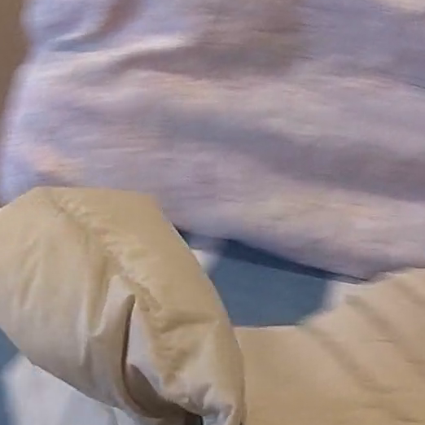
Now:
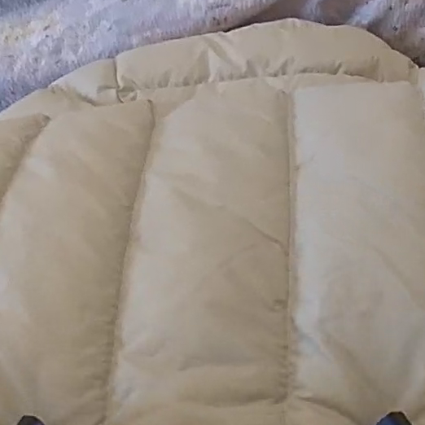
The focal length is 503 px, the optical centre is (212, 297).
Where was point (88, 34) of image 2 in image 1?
[404, 239]
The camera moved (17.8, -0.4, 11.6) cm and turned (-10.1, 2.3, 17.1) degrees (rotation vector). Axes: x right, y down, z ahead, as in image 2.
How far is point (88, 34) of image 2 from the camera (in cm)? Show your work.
In image 1: (404, 239)
Lens distortion: too large to triangulate
Depth ≈ 24.8 cm
